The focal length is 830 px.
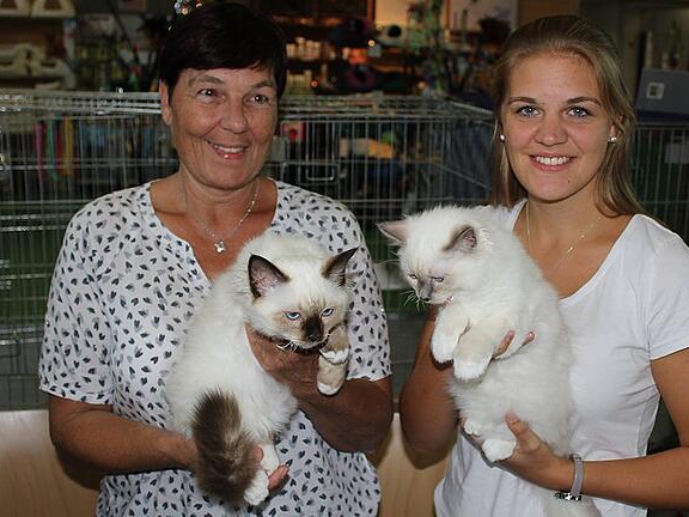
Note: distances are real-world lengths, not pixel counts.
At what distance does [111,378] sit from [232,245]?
0.34 meters

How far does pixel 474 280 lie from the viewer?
1.41 meters

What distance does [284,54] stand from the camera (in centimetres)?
156

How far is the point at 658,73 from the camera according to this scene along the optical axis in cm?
283

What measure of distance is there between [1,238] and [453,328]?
2.19 m

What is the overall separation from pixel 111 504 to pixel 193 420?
17.9 inches

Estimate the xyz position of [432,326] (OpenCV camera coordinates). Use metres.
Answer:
(0.16, 0.13, 1.53)

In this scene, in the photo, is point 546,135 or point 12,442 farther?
point 12,442

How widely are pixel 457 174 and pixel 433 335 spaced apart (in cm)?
167

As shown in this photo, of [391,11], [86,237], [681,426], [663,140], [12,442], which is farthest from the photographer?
[391,11]

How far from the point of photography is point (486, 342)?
51.7 inches

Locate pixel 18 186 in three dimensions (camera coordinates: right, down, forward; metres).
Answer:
(-1.36, -0.30, 3.51)

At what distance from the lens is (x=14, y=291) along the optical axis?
328 cm

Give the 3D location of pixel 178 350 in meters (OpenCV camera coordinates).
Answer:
(-0.29, 0.16, 1.48)

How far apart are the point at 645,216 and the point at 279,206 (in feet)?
2.28

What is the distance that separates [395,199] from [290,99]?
1.75 ft

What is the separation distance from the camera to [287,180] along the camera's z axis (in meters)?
3.05

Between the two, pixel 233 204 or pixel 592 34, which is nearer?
pixel 592 34

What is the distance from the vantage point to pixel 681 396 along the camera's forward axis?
4.23 ft

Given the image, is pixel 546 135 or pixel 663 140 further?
pixel 663 140

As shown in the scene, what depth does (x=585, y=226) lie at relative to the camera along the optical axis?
145 centimetres

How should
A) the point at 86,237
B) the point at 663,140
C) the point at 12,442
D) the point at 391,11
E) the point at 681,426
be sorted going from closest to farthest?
1. the point at 681,426
2. the point at 86,237
3. the point at 12,442
4. the point at 663,140
5. the point at 391,11

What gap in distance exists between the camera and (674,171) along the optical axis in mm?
2934
